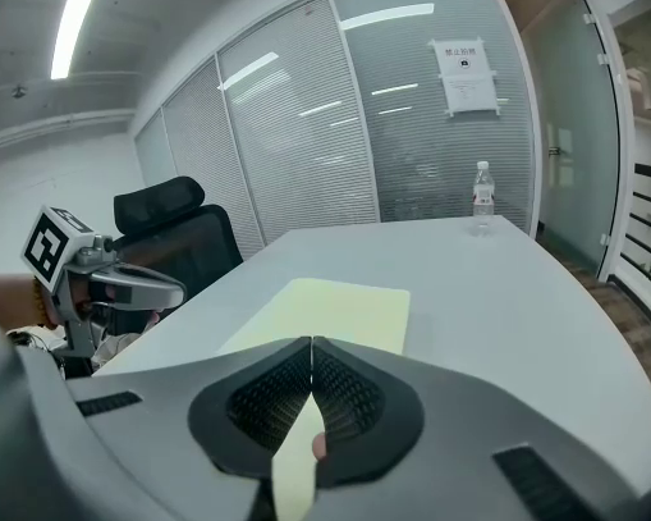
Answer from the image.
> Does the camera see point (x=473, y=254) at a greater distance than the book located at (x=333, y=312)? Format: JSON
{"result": true}
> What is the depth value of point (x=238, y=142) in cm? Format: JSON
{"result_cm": 141.0}
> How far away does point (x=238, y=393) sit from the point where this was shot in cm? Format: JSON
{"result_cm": 5.7}
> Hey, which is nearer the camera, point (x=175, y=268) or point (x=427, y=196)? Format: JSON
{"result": "point (x=175, y=268)"}
